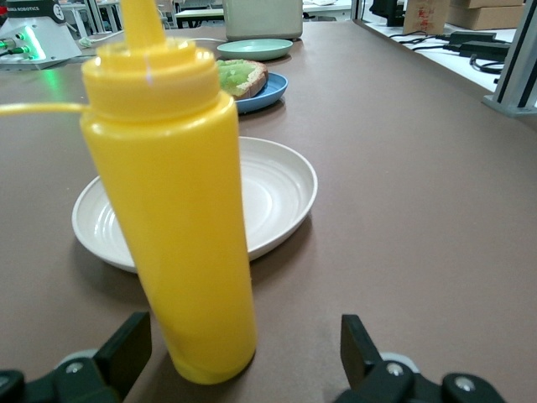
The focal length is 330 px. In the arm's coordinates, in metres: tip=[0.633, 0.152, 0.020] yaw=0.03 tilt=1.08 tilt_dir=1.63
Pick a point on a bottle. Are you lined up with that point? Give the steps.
Bottle: at (175, 218)
Where the gripper would land if lowered vertically: (249, 321)
Gap right in the image ≈ -0.015 m
Gap up in the image ≈ -0.019 m, ignoring height (the point only appears above the landing spot because of the viewpoint)
Image right, in the arm's axes = (cos(yaw), sin(yaw)) = (cos(0.03), sin(0.03)) = (1.000, 0.030)
Image up, in the arm's axes = (-sin(yaw), cos(yaw)) = (-0.030, 1.000)
Move = gap right × image right + gap up × image up = -0.015 × (1.000, 0.030) + (-0.019) × (-0.030, 1.000) = (-0.014, -0.019) m
Target = tip + move = (0.633, 0.152) + (-0.014, -0.019) = (0.619, 0.133) m
Length of the move = √((-0.014)² + (-0.019)²) = 0.024 m
Lined up (within 0.02 m)? 0.024 ≥ 0.02, so no
